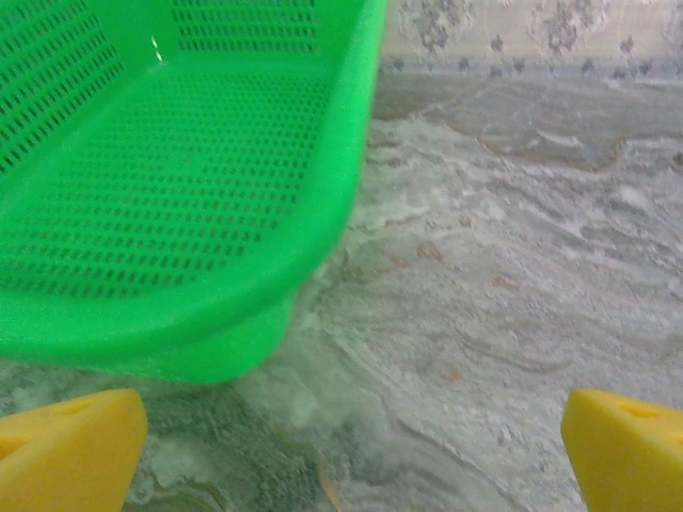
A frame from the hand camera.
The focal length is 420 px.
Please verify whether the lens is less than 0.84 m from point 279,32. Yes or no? Yes
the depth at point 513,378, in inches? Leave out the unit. 7.2
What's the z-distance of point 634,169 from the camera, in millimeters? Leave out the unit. 278
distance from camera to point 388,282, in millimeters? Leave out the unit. 220
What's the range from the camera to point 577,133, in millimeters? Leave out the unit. 309
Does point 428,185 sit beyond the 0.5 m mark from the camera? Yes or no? No
